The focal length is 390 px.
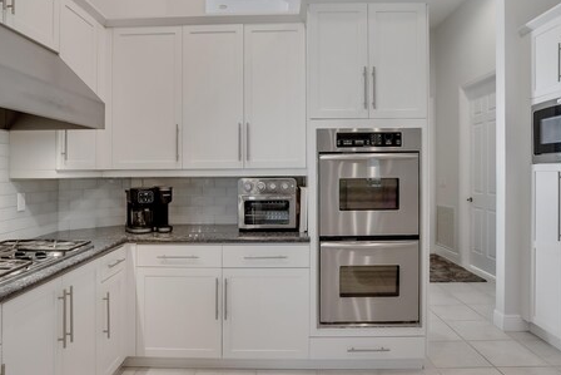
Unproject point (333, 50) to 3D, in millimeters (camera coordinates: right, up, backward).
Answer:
(360, 929, -2646)

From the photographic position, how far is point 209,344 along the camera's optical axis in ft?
8.82

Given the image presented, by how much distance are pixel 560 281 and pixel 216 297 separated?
2.42 meters

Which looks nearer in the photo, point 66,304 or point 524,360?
point 66,304

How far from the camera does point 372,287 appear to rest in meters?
2.70

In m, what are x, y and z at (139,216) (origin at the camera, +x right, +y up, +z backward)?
(-1.03, -0.21, -2.87)

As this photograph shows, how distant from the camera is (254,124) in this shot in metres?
2.83

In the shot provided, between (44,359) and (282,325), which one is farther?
(282,325)

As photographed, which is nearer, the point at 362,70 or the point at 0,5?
the point at 0,5

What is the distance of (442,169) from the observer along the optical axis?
20.3ft

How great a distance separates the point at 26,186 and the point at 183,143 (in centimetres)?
106

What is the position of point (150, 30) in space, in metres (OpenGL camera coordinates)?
(-0.96, 1.16, -2.86)

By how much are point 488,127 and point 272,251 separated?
365 cm

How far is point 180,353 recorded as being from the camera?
2.70 m

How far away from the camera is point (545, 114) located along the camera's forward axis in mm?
2930

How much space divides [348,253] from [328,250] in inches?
5.4

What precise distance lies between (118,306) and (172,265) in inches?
16.0

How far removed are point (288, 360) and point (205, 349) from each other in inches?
22.2

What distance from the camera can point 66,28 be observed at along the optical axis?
241 cm

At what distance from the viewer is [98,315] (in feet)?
7.35

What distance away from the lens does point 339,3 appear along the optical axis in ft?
8.59
